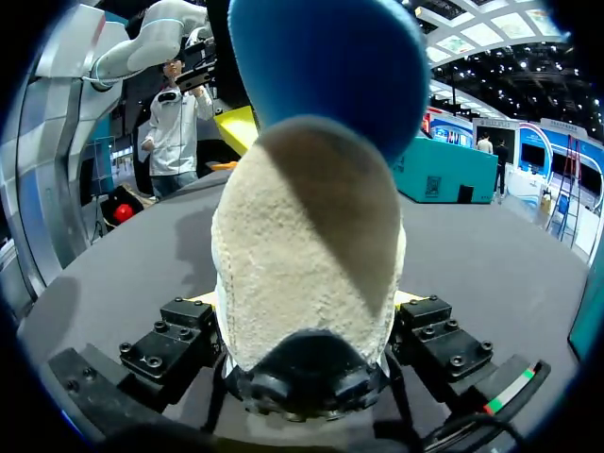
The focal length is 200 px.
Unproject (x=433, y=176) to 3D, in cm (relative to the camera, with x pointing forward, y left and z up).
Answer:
(35.7, -27.7, 9.0)

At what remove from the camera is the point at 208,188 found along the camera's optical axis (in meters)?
0.512

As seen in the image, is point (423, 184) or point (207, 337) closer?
point (207, 337)

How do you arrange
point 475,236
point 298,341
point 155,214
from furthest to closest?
point 155,214 → point 475,236 → point 298,341

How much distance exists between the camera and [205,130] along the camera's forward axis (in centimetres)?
230.5

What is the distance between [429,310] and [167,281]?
21.2cm

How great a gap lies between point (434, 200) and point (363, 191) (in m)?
0.435

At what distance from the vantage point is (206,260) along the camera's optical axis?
0.655 ft

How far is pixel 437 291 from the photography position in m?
0.145

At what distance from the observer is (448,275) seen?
16.3 cm

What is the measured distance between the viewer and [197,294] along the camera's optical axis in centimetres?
14.9

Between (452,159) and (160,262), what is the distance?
1.807 feet

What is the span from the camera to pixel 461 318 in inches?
4.30

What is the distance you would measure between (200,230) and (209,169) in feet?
8.323

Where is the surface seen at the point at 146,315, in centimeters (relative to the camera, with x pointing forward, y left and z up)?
(11.4, 13.2, -8.2)

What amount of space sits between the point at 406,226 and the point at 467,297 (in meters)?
0.161

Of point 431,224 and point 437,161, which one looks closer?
point 431,224

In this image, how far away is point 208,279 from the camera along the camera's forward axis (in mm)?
169

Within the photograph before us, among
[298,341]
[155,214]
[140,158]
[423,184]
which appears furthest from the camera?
[140,158]

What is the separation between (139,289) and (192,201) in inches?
11.81

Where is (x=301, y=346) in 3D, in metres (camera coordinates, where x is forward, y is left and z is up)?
(0.043, 0.001, -0.032)

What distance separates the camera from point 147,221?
298 mm

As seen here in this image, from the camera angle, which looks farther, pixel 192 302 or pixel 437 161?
pixel 437 161
